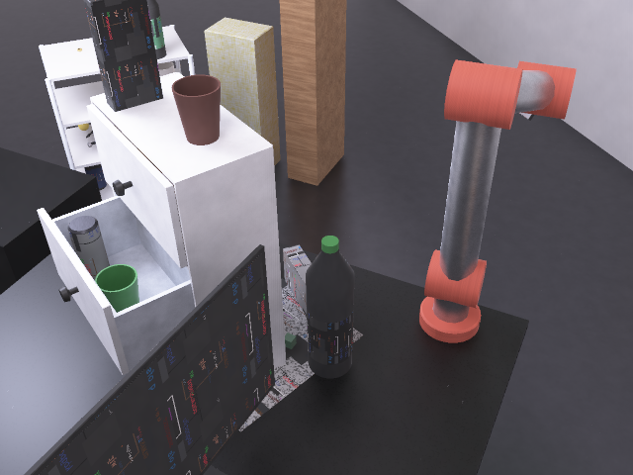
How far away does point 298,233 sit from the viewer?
3180mm

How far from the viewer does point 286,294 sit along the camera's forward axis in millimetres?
1512

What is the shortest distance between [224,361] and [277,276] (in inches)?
9.45

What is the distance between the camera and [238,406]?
110.2 centimetres

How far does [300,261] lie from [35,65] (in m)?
3.90

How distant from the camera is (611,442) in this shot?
2281mm

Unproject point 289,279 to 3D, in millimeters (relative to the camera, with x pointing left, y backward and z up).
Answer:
(60, -1509, -93)

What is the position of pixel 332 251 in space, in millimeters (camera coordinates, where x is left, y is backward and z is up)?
(-28, -1162, -25)

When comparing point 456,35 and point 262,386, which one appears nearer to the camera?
point 262,386

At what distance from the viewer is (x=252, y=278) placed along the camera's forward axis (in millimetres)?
1004

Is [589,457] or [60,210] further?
[60,210]

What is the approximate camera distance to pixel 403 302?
1489 millimetres

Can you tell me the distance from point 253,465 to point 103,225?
53.1 cm

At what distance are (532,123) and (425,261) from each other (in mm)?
1438

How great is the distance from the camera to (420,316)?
1.42m

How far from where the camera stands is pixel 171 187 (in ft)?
3.22

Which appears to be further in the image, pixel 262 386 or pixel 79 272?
pixel 262 386
